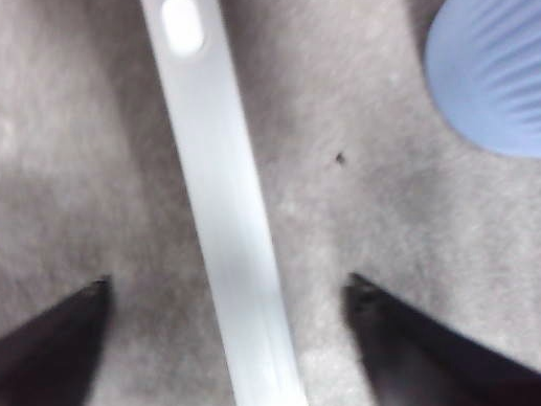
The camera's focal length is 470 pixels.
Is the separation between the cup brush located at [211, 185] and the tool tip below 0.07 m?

Yep.

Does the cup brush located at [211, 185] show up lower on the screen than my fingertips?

Nope.

